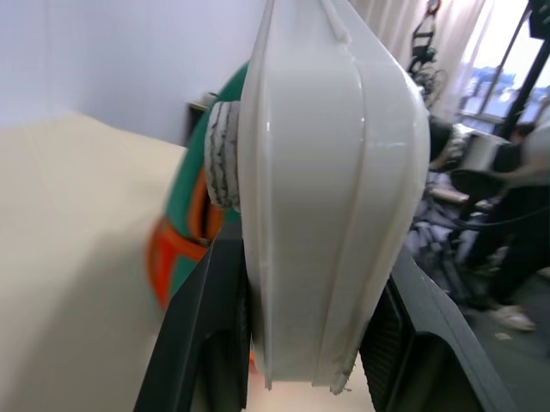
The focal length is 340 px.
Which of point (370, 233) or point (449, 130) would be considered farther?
point (449, 130)

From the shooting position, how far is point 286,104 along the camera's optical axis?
5.4cm

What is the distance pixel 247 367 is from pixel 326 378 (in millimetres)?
21

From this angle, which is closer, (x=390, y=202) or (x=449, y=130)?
(x=390, y=202)

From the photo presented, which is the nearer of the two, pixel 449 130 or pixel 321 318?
pixel 321 318

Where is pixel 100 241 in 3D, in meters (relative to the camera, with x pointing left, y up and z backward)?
(0.187, -0.037, -0.361)

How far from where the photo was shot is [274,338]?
67 millimetres

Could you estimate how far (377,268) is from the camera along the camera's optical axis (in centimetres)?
5.6

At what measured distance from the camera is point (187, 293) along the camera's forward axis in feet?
0.20

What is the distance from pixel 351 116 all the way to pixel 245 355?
1.84 inches

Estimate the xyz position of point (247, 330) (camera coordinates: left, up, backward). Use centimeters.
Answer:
(0.5, -2.4, -6.4)

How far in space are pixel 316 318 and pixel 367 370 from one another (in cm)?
1.9

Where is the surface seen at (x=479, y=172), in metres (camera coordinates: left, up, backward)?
(-0.227, 0.039, -0.373)

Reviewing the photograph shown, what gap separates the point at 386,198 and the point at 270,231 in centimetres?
1.9

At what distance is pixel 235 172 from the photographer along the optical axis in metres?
0.06

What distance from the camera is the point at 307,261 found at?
0.06 meters

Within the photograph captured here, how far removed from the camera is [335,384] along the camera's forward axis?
78mm

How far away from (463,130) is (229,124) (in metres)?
0.38

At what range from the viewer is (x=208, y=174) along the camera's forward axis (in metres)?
0.06

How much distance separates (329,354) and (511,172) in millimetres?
400

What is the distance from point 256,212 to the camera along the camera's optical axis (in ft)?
0.18
